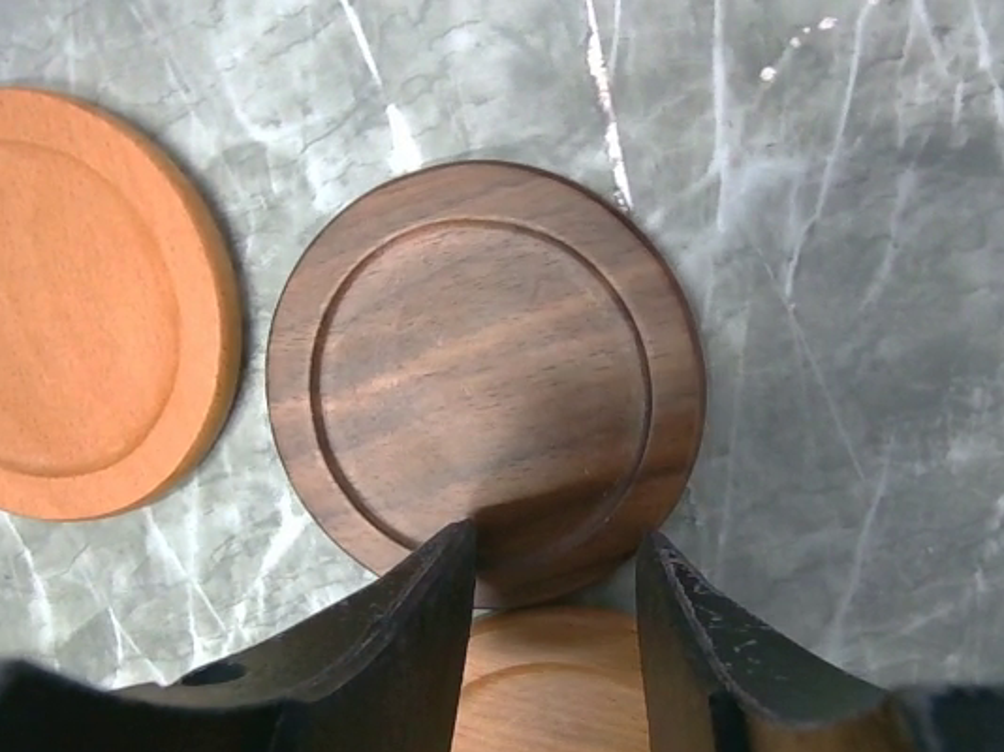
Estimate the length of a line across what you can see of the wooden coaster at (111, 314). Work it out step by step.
True size ≈ 8.2 cm
Edge pixels: (112, 117), (112, 512)
Size in the image = 512 - 117 = 395 px
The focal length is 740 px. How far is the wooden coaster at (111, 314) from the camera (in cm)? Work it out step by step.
Depth = focal length * true size / size in the image = 740 * 8.2 / 395 = 15.4 cm
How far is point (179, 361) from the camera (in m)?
0.152
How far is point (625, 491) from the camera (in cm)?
14.8
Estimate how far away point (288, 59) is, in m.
0.145
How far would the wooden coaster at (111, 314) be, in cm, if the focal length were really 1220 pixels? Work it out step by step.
Depth = focal length * true size / size in the image = 1220 * 8.2 / 395 = 25.3 cm
